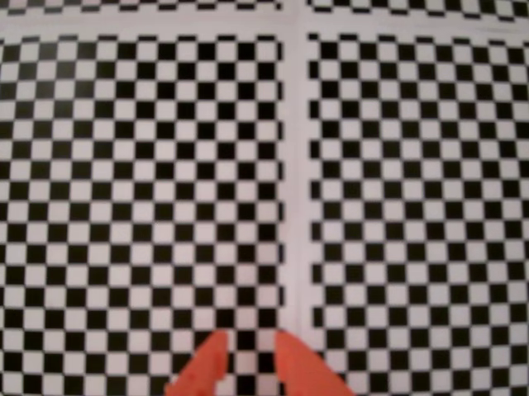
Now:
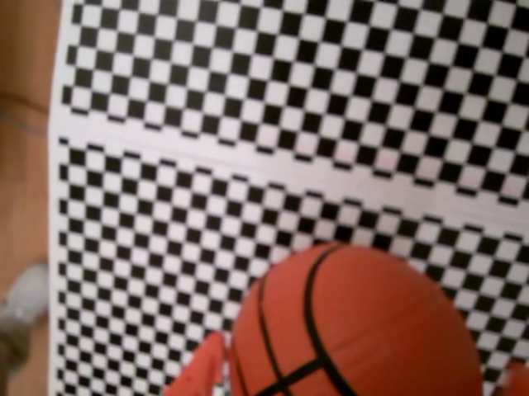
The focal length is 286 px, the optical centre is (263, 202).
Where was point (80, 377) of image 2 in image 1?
out of view
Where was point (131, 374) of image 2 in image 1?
out of view
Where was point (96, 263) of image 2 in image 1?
out of view
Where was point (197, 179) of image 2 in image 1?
out of view
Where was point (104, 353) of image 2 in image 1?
out of view
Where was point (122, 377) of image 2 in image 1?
out of view
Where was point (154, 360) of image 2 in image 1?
out of view
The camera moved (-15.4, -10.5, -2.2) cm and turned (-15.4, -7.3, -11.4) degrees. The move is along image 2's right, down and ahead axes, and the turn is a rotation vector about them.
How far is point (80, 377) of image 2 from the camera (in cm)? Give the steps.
Match in image 1: out of view, so can't triangulate
Depth by eye: about 13.5 cm
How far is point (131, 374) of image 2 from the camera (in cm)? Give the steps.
Match in image 1: out of view, so can't triangulate
Depth by eye: about 13.1 cm
